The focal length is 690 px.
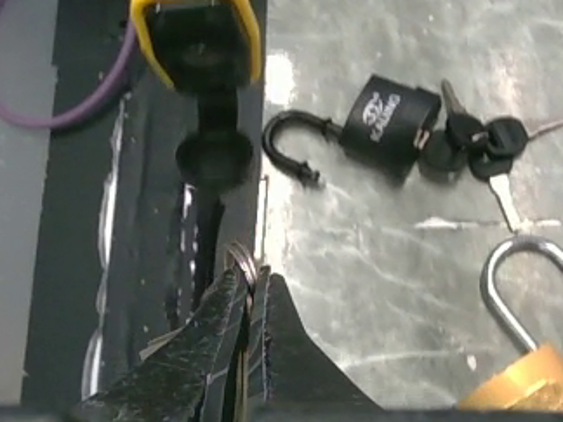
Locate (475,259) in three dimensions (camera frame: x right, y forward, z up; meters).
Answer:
(0.119, 0.421, -0.030)

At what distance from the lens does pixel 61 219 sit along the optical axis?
0.480m

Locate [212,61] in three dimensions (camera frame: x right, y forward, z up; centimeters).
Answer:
(-1.8, 18.0, 3.9)

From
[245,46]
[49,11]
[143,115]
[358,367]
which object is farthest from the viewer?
[49,11]

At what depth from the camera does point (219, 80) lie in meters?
0.186

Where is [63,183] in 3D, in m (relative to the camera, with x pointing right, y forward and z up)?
(-0.156, 0.488, 0.020)

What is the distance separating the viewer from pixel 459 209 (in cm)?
43.2

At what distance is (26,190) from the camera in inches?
19.40

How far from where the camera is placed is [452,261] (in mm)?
424

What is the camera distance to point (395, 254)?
432 millimetres

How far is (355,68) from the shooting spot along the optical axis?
47.4 cm

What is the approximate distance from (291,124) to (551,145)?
17.0 cm

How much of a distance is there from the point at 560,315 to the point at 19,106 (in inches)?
15.92

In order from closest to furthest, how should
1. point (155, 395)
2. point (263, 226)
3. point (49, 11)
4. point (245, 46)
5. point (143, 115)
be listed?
point (155, 395) < point (245, 46) < point (263, 226) < point (143, 115) < point (49, 11)

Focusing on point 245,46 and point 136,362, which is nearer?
point 245,46

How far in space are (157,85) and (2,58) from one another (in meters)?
0.135

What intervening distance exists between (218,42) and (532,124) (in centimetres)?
31.8

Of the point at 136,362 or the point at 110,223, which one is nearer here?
the point at 136,362

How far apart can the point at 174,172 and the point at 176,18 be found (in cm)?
31.4

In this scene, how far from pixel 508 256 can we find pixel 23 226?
0.329 meters

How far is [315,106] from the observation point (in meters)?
0.472

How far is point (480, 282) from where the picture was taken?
1.369 ft
